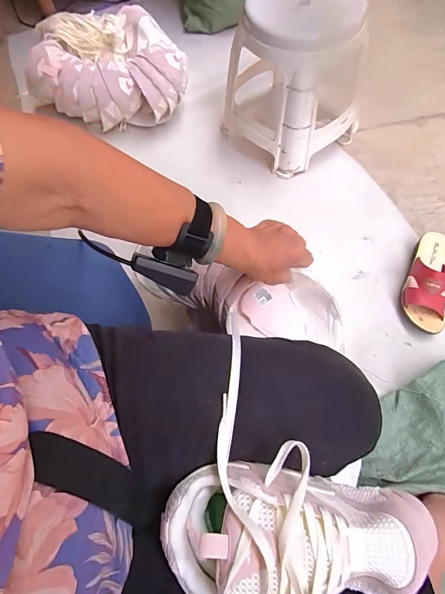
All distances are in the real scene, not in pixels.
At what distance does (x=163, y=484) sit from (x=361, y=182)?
800 millimetres

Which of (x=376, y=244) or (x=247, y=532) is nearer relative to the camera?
(x=247, y=532)

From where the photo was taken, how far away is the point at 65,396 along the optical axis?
26.6cm

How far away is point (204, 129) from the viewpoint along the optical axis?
1.011 m

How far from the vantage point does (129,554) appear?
286mm

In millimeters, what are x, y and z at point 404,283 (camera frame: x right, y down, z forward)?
(398, -32, 730)

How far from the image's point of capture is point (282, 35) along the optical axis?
2.075ft

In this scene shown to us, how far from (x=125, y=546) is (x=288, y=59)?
30.85 inches

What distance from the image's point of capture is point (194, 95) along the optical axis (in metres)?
0.999

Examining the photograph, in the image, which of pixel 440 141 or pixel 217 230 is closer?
pixel 217 230

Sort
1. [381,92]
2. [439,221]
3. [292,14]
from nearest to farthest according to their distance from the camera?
[292,14] < [439,221] < [381,92]

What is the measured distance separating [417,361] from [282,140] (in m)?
0.574

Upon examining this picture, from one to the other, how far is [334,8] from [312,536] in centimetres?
85.8

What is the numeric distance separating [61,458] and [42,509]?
2.9 cm

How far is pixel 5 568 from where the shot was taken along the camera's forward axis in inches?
7.55

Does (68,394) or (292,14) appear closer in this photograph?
(68,394)

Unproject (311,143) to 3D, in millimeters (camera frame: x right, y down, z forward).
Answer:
(216, -372, 799)

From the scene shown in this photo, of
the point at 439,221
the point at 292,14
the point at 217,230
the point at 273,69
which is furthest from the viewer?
the point at 273,69

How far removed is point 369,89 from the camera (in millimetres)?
1092

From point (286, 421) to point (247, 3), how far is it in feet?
2.644

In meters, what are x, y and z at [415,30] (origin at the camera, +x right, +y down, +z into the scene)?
(0.621, -0.859, 1.044)

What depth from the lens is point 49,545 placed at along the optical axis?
0.708 feet

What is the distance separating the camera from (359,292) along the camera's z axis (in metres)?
0.746
